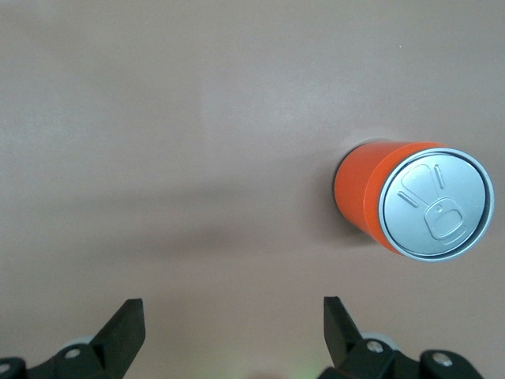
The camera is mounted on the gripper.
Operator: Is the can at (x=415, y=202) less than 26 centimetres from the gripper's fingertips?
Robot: no
